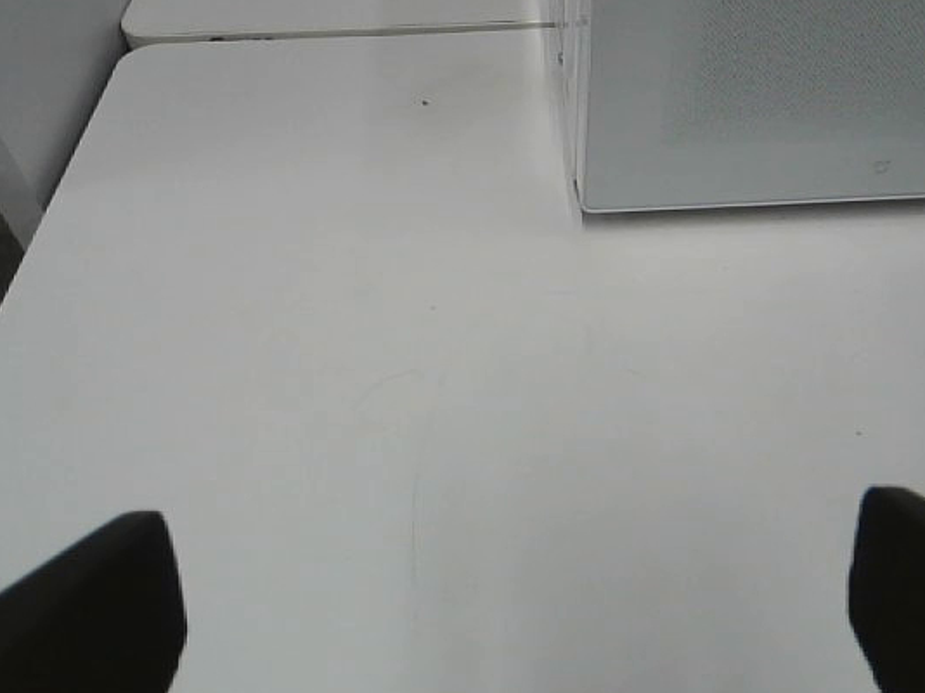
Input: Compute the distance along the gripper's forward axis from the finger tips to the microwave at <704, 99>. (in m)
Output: About 0.386 meters
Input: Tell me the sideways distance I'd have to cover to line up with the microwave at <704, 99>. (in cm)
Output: Right: 10.7 centimeters
